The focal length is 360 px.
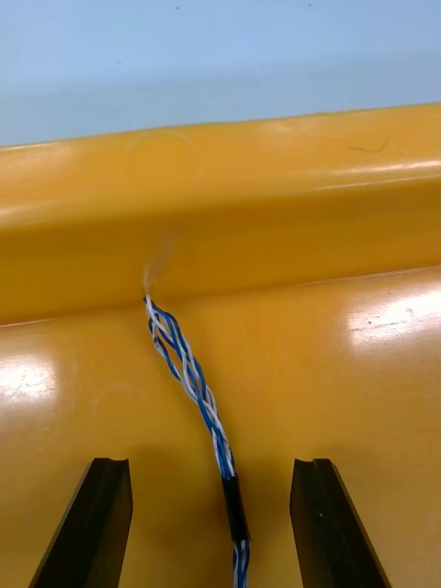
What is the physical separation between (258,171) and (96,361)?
8.3cm

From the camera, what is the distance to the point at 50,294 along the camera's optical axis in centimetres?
9.6

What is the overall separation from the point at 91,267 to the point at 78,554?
2.30 inches

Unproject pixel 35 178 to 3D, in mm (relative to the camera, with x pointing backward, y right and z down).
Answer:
(-59, -29, -19)

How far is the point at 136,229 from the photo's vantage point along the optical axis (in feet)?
0.218

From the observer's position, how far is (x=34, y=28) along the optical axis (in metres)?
0.151

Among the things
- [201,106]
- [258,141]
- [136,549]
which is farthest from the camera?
[201,106]

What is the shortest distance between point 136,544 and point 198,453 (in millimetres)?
32

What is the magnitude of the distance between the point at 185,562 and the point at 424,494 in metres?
0.077

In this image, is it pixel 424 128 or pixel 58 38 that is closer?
pixel 424 128

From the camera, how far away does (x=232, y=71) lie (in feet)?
0.494

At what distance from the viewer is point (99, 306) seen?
0.113m

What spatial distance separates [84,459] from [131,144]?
0.094 metres

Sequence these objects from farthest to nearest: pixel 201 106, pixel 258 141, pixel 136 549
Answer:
pixel 201 106 → pixel 136 549 → pixel 258 141

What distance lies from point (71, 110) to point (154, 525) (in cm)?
15.2

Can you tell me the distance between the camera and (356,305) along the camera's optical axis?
12.3cm

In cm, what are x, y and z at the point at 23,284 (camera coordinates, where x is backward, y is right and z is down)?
(-8.6, -4.5, -0.2)

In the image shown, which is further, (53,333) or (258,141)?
(53,333)

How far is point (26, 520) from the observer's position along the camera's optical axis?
0.349 ft

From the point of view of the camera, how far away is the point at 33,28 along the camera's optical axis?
151 millimetres

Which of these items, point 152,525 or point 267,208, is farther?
point 152,525

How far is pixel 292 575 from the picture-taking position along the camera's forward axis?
4.22 inches

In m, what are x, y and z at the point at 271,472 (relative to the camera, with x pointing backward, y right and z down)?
(-0.112, 0.018, 0.056)
